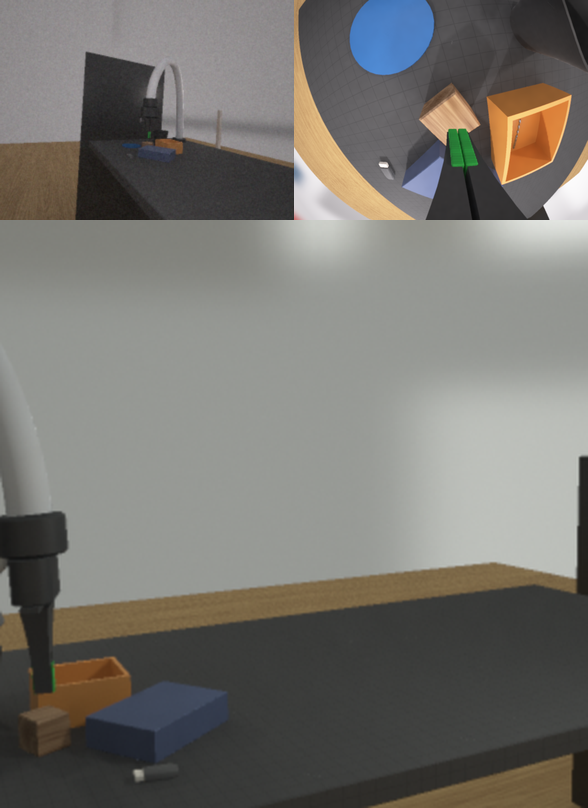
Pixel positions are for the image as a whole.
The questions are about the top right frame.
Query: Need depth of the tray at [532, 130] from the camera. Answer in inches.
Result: Roughly 5.6 inches from the viewpoint.
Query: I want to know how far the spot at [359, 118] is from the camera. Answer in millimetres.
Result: Somewhere near 140 millimetres.
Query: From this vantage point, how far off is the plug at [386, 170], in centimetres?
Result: The plug at [386, 170] sits about 16.7 centimetres away.
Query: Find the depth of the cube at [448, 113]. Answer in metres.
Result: 0.095 metres or so.
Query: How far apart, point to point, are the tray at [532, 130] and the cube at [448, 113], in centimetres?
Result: My estimate is 13.9 centimetres.
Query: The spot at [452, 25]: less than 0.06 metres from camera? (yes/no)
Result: no
